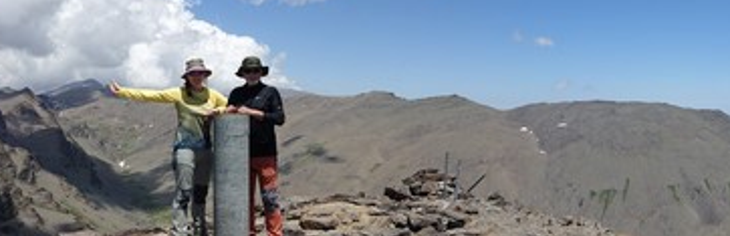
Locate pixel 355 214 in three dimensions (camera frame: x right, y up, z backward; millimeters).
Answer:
(-260, -2304, -19745)

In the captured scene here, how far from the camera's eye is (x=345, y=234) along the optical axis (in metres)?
16.9

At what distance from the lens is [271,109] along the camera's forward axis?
12201mm

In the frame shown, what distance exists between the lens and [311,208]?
67.4 ft

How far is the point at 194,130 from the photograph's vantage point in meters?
12.1

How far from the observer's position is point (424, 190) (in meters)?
25.4

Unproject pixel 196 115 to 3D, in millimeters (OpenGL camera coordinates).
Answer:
(-2496, 24, -11981)

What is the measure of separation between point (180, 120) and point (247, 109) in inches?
45.3

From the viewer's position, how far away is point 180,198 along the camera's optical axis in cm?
1218

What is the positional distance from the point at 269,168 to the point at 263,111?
3.05 feet

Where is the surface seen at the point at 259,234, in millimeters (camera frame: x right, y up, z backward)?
(-1795, -1969, -13759)

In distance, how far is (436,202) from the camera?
906 inches

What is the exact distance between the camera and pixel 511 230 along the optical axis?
1984 centimetres

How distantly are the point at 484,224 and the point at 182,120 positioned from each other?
33.3ft

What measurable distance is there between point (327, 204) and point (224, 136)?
9.20 m

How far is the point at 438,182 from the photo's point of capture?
84.2 ft

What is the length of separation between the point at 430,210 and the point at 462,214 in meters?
0.82
